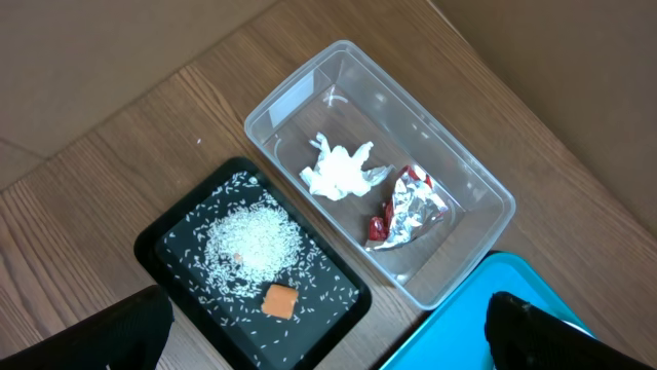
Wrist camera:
Any idea how wide the orange cube seen at (278, 300) is, in cm?
~3.9 centimetres
How far back from the lens is the black tray seen at (165, 257), in cm?
~44.8 centimetres
How far back from the lens is the white napkin seen at (344, 173), in cm?
~45.8 centimetres
